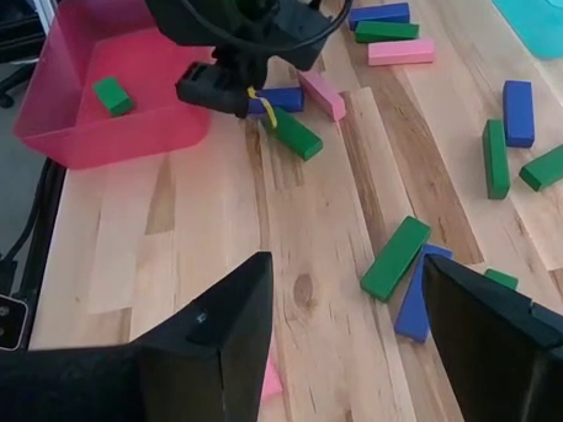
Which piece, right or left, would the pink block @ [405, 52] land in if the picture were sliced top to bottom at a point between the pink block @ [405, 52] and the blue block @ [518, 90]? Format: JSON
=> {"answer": "left"}
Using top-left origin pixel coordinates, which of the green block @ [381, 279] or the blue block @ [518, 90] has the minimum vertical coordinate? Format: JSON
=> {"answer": "the blue block"}
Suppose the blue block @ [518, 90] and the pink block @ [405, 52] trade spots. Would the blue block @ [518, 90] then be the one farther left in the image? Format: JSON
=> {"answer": "yes"}
